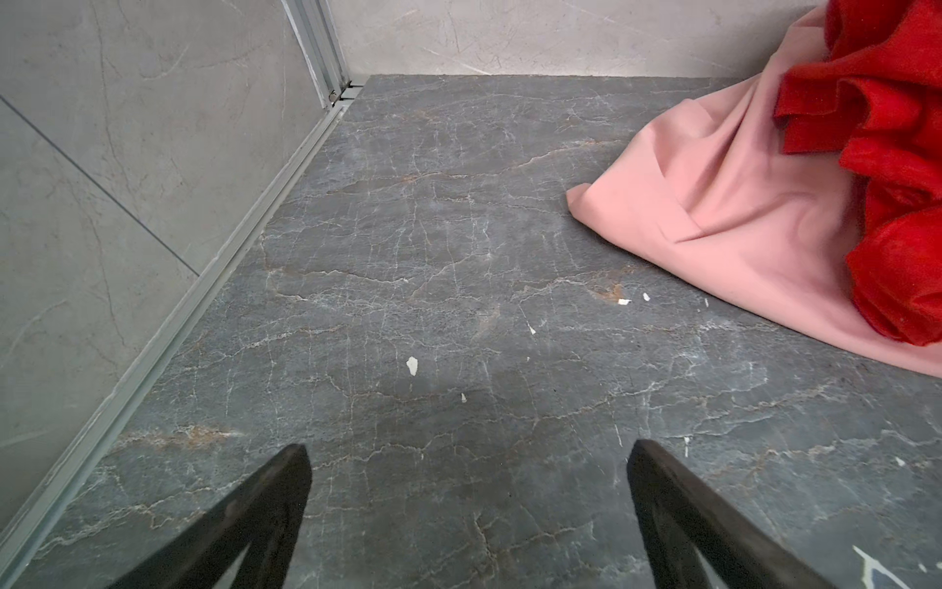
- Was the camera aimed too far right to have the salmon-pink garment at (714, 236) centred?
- No
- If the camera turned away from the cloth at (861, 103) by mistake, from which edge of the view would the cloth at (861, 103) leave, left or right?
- Right
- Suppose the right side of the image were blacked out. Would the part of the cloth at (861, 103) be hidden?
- Yes
